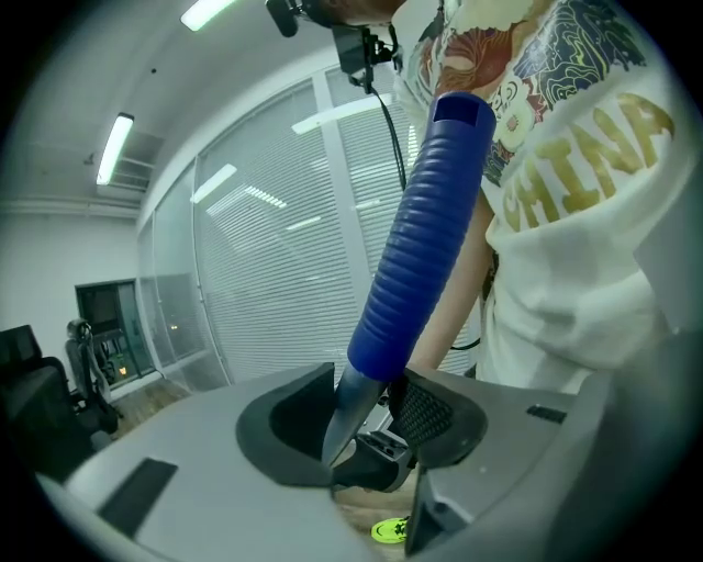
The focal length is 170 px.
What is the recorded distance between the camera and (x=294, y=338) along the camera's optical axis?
911 millimetres

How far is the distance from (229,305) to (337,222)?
3.173 feet

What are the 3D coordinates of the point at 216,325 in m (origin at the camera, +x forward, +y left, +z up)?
(1.079, 1.113, -0.351)

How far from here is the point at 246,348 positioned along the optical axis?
1019mm

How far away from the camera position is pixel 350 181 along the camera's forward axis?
0.75m

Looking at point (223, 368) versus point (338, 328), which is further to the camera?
point (223, 368)

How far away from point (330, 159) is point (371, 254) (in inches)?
22.11

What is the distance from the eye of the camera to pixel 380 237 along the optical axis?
75.2 centimetres

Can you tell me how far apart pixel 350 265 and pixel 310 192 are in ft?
1.48

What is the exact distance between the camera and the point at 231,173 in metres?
0.92

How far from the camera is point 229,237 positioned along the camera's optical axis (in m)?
0.95

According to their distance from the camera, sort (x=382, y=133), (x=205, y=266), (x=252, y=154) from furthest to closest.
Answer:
(x=205, y=266) > (x=252, y=154) > (x=382, y=133)

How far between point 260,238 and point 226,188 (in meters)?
0.57

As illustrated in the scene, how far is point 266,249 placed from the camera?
0.89 m

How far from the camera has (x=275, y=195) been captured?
848mm

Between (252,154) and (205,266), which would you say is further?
(205,266)

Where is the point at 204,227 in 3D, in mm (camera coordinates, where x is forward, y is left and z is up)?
(1018, 1204, 433)
